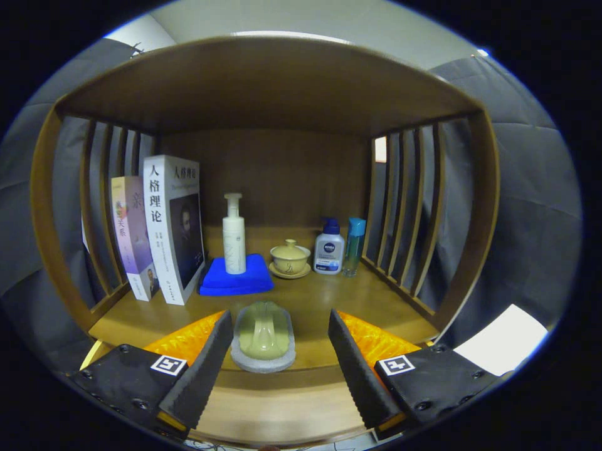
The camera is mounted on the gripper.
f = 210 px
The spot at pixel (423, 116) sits 25 cm from the camera.
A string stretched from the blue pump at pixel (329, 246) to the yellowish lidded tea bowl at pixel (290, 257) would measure 9 cm.
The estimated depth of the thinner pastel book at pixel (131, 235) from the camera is 23 cm.
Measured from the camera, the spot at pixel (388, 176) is 40 cm away.
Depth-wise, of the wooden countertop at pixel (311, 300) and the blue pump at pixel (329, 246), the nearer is the wooden countertop.
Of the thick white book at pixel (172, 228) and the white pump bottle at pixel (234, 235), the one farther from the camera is the white pump bottle.
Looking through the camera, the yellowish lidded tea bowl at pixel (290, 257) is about 38 cm away.
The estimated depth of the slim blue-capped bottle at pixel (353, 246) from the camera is 42 cm.
